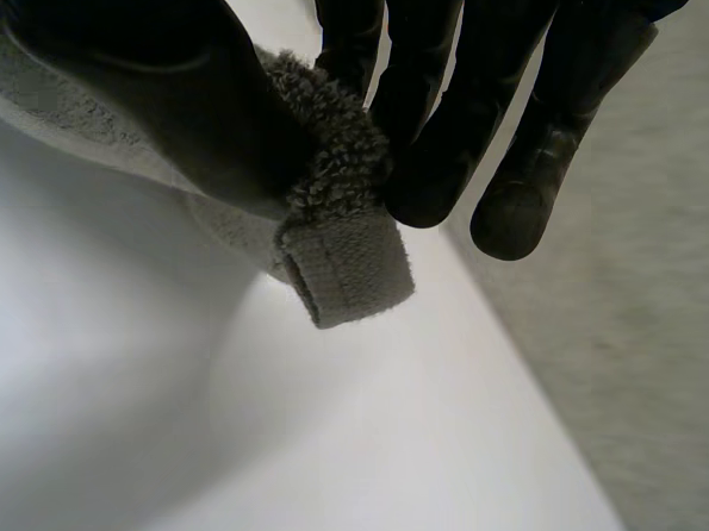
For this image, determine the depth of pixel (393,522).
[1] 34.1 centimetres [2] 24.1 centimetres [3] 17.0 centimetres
[1]
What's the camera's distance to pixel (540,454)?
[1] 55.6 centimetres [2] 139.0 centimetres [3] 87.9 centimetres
[1]
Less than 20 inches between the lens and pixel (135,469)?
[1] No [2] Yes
[2]
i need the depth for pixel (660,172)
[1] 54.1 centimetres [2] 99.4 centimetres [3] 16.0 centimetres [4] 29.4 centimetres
[1]
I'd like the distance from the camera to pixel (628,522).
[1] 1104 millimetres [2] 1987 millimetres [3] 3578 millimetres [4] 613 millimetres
[4]
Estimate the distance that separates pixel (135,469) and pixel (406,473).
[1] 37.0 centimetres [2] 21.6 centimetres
[2]
